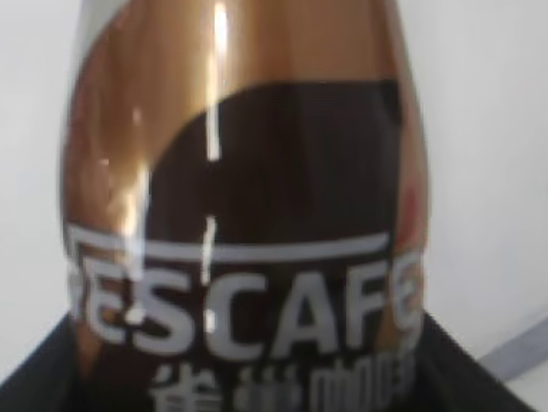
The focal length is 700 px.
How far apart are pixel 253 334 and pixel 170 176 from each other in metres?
0.02

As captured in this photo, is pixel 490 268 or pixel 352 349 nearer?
pixel 352 349

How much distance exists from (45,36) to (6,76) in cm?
2.7

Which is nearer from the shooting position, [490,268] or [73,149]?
[73,149]

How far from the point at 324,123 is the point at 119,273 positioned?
3.0 centimetres

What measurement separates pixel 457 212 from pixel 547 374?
0.212ft

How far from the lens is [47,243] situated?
0.32m

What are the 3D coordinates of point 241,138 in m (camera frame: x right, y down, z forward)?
(-0.004, -0.008, 0.080)

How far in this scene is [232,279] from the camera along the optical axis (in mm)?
81

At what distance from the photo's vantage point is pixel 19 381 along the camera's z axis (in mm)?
89

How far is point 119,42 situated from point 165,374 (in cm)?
4.0

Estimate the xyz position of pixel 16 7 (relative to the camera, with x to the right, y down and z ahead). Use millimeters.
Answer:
(-123, -95, 329)

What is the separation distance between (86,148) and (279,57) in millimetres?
26

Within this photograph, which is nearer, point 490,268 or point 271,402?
point 271,402

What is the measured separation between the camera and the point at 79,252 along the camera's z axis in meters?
0.09

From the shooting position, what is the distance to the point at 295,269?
8.2 cm

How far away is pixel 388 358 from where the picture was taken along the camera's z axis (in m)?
0.09

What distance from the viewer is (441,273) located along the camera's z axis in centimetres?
27.1

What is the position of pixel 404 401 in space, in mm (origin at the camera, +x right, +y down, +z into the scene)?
(17, 26, 97)

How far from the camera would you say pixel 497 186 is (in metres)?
0.27

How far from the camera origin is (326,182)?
3.25 inches
